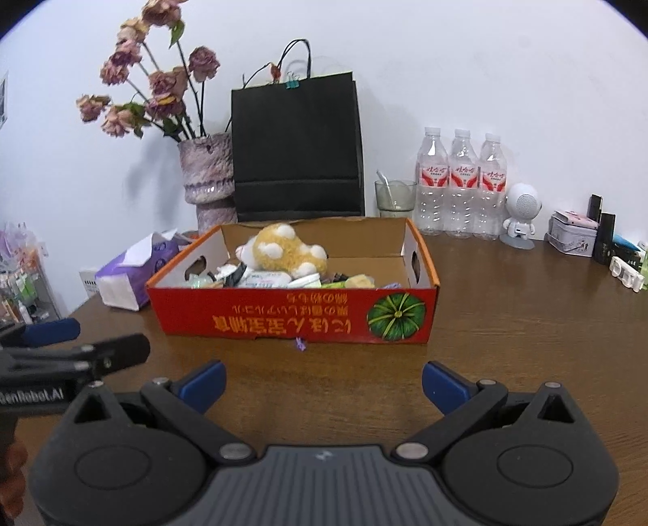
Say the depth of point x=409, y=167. 58.4 cm
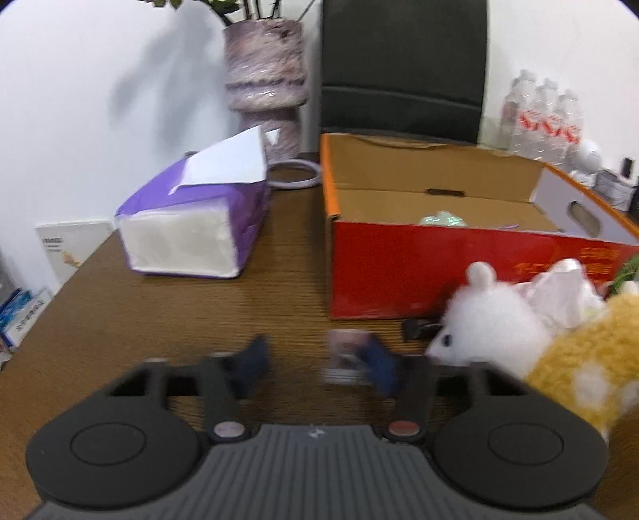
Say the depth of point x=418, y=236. 14.6 cm
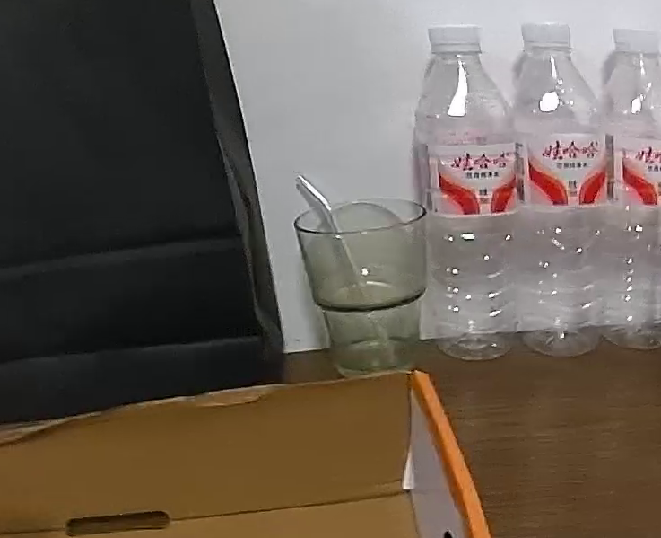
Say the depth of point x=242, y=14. 43.8 cm
